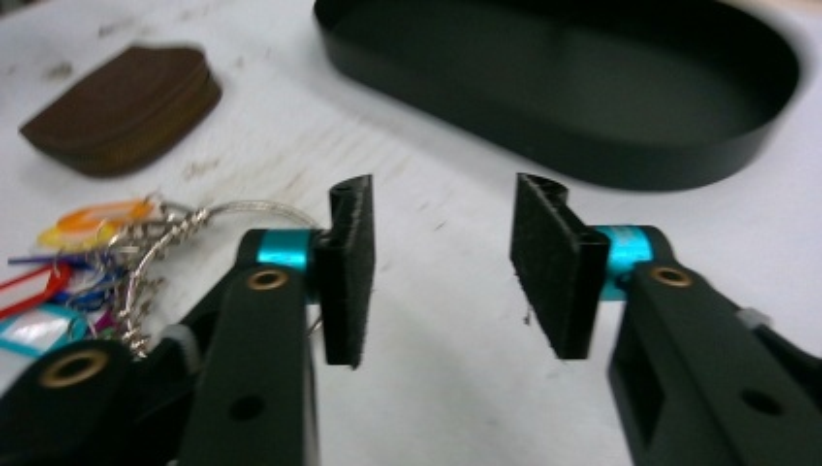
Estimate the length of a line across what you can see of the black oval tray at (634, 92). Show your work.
Real size ≈ 20.4 cm
Opposite edges: (388, 95), (791, 95)
Size in pixels = 791 − 388 = 403 px
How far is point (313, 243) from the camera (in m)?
0.09
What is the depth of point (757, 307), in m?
0.16
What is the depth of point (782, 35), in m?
0.21
